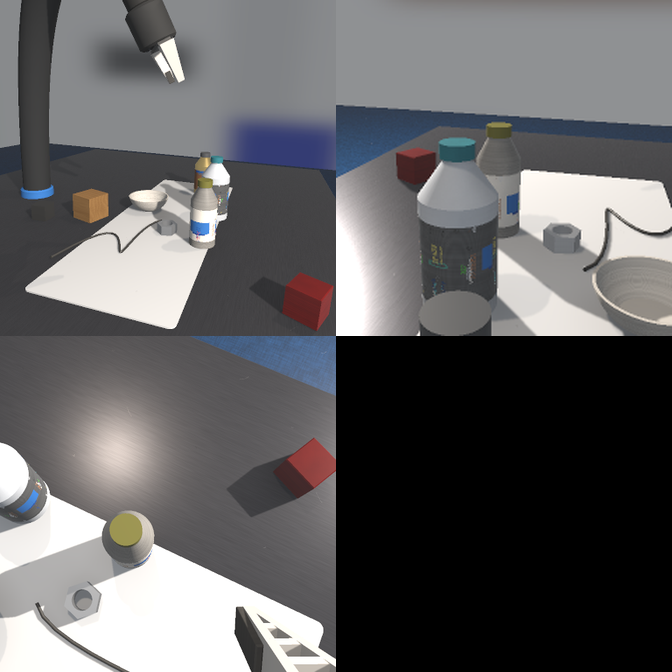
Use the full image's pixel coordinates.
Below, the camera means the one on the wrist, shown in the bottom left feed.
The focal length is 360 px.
[request] What is the distance that the fingertips are from the block? A rough figure will do. Spell it out.
[reply] Three hundred seventy-seven millimetres
[request] How far would my fingertips travel in a straight line to get to the bottle at (127,537)? A rough figure will do. Spell it out.
[reply] One hundred ninety-two millimetres
[request] How far ahead of the fingertips is the nut, measured along the gripper's pointing direction? A rough figure will do. Spell it out.
[reply] Two hundred sixty-three millimetres
[request] right of the claw: the nut? Write 1 for yes and 0 for no.
[reply] 0
